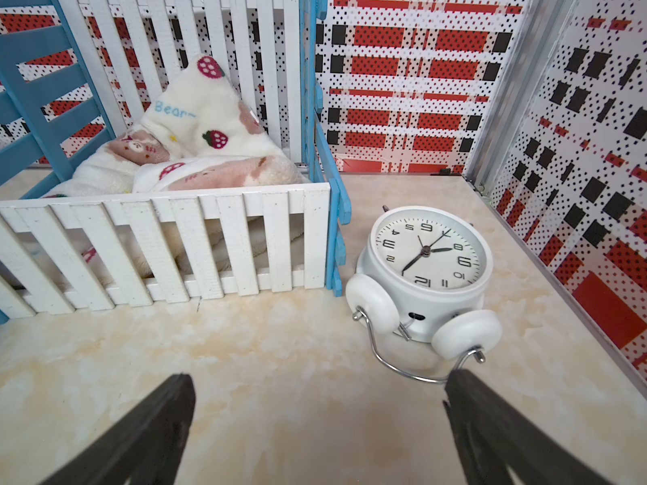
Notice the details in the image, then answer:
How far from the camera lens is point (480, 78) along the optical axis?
1.357 ft

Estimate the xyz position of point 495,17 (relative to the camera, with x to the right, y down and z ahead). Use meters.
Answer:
(0.232, -0.285, 0.370)

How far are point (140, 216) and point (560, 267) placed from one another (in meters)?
0.474

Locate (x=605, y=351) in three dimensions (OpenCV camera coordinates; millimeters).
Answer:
(237, 85, 236)

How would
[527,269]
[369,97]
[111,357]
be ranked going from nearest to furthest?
[111,357]
[527,269]
[369,97]

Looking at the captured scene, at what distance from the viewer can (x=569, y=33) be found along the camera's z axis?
0.346 m

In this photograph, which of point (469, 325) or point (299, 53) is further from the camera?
point (299, 53)

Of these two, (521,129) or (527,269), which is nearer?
(527,269)

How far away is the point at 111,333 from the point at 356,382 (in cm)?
20.3

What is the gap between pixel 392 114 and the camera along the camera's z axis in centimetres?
43.5

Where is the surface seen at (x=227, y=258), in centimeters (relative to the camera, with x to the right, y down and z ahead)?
(-8.4, 1.2, 23.6)

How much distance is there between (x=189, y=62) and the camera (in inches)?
13.82

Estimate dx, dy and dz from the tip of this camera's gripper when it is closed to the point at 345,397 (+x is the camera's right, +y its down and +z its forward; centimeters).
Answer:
(1.8, 5.4, 10.1)

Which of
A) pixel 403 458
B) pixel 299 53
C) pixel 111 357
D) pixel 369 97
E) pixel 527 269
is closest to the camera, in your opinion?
pixel 403 458

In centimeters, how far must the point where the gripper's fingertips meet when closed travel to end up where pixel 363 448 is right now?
11.1

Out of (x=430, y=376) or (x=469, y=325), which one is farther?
(x=430, y=376)

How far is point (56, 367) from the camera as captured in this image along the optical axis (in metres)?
0.199

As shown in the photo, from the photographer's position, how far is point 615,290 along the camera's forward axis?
11.77 inches

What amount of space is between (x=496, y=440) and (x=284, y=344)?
0.168m

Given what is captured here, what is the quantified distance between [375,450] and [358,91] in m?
0.413

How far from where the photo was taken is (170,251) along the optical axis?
0.214 meters

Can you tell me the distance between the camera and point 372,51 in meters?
0.383

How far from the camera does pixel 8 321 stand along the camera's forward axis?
223 mm

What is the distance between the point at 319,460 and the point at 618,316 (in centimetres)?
34.1

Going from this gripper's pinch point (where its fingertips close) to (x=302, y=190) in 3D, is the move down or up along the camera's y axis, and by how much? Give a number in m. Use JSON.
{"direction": "up", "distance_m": 0.085}

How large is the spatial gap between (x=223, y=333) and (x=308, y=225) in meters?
0.111

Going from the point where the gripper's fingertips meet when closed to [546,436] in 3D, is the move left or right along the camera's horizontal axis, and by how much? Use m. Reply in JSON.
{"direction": "right", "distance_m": 0.057}
